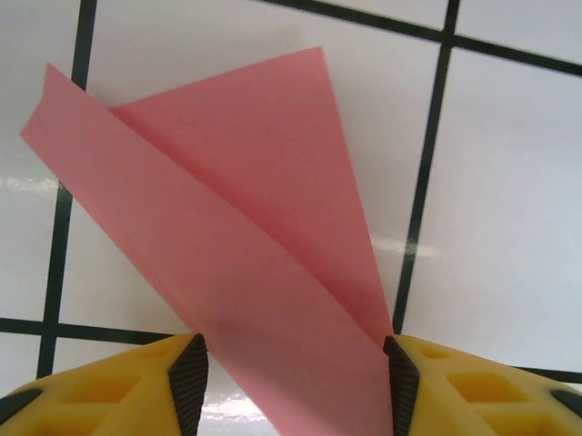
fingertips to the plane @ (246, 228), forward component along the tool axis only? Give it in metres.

Roughly 0.017 metres.

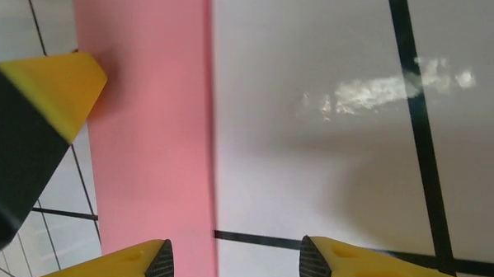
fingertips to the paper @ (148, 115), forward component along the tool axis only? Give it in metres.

Roughly 0.071 metres.

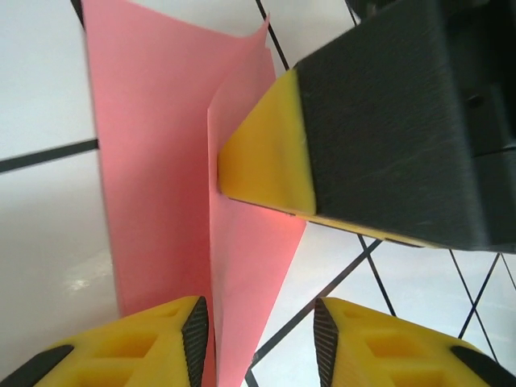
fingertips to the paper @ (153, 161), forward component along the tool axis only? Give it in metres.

Roughly 0.045 metres.

